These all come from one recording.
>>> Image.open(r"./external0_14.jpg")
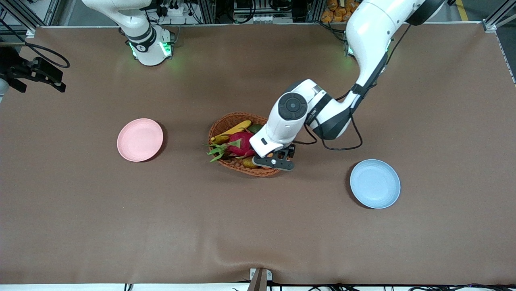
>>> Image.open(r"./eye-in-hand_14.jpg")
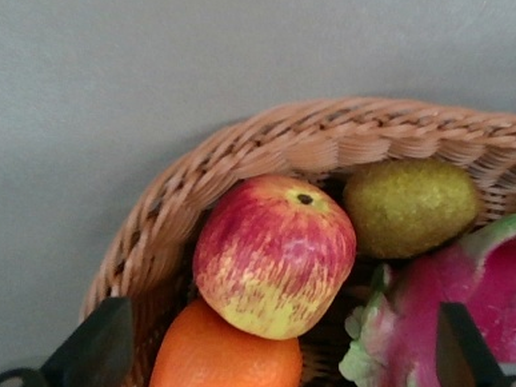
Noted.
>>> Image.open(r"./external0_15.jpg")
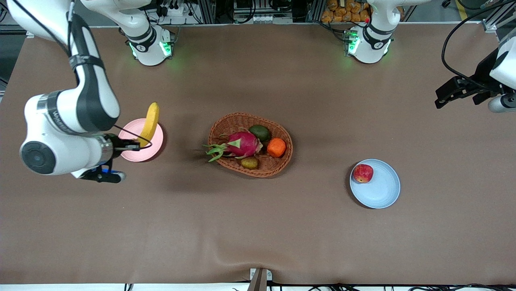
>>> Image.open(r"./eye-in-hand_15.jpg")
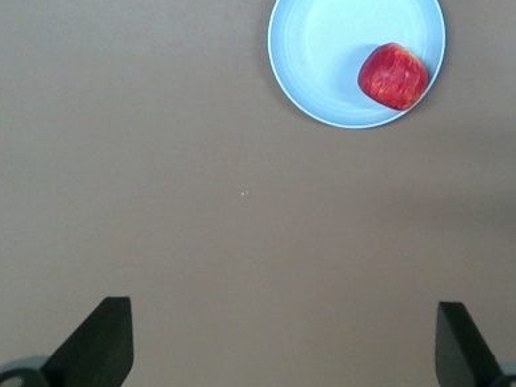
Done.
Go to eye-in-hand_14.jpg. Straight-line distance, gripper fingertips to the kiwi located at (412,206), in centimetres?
9.7 cm

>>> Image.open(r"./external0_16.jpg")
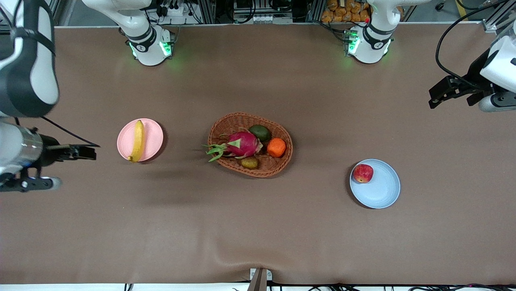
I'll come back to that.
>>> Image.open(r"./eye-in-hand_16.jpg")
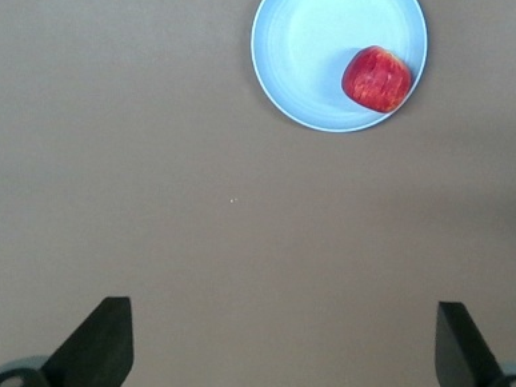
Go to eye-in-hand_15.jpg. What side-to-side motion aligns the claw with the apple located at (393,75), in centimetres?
right 9.2 cm

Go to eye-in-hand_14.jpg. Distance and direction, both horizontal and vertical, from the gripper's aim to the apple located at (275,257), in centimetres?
left 0.7 cm; up 0.9 cm

